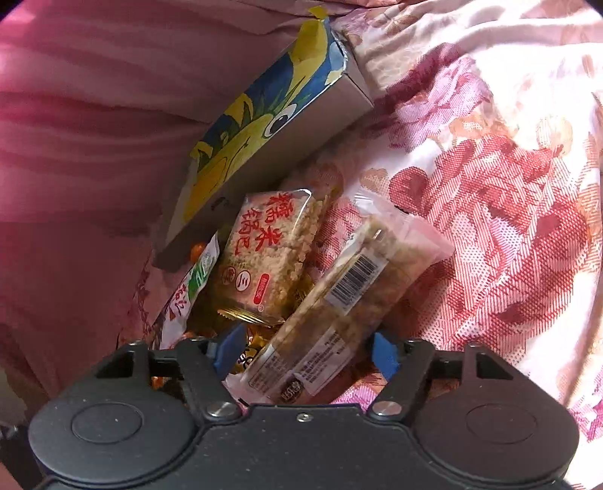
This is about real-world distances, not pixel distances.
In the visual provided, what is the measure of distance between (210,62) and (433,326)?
0.58 m

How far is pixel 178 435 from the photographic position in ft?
0.15

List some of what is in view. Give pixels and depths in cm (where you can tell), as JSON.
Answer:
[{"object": "clear bar", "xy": [339, 301]}, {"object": "rice cracker pack", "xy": [263, 256], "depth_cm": 20.0}]

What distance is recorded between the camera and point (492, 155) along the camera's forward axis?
12.6cm

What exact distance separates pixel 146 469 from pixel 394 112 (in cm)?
24.3

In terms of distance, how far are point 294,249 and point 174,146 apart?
46.6 centimetres

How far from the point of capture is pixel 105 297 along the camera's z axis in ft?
1.77

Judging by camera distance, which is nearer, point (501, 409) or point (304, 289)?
point (501, 409)

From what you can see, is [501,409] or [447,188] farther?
[447,188]

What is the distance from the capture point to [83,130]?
1.287ft

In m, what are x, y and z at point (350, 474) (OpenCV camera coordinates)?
(0.008, 0.038, 0.039)

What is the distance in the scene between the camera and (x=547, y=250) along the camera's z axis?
0.270 ft

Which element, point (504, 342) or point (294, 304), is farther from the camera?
point (294, 304)

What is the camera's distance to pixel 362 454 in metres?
0.04

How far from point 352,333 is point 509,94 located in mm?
181

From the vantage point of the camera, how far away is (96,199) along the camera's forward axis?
43.8 cm

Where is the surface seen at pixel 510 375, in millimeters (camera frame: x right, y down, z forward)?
(61, 34, 62)

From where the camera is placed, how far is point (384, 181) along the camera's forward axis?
0.18m
